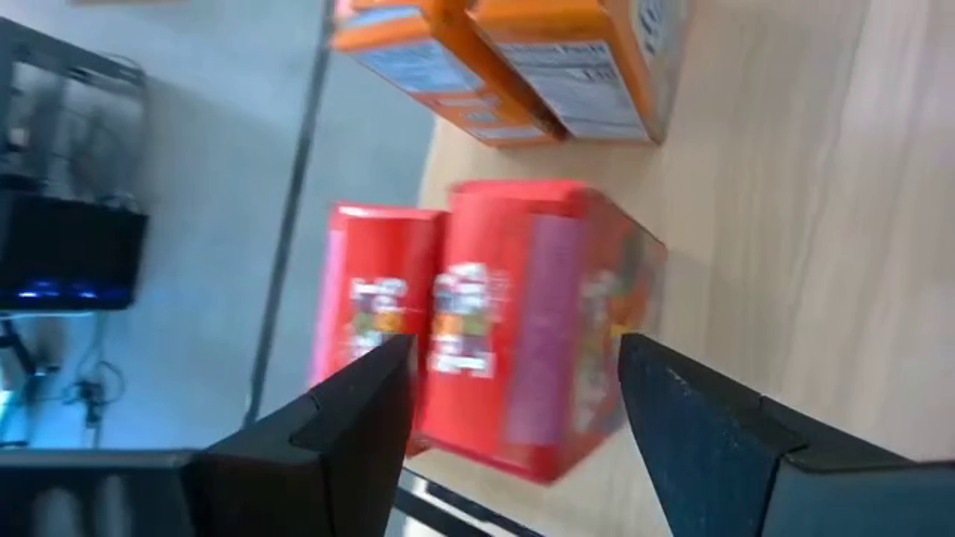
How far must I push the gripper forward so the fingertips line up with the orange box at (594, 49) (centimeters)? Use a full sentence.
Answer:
The along-axis distance from the fingertips to the orange box at (594, 49) works out to 5.8 cm.
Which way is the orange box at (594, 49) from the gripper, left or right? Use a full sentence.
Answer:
With respect to the fingers, the orange box at (594, 49) is located on the right.
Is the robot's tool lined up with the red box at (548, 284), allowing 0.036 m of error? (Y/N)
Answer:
Y.
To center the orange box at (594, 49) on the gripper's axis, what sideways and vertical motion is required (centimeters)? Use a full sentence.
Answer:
The sideways and vertical offset from the gripper's axis to the orange box at (594, 49) is 2.3 cm to the right and 6.8 cm up.
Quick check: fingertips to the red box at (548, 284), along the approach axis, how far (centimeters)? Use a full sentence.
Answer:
The approach-axis offset between the TCP and the red box at (548, 284) is 0.7 cm.
